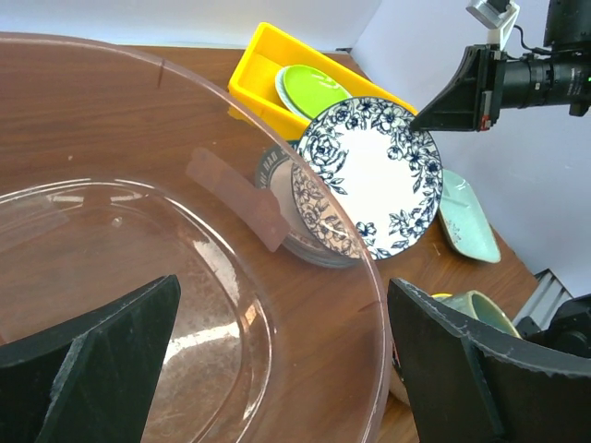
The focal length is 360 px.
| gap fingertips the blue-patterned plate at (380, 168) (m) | 0.386 |
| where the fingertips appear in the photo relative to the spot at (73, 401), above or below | above |
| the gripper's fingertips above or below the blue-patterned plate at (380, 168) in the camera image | below |
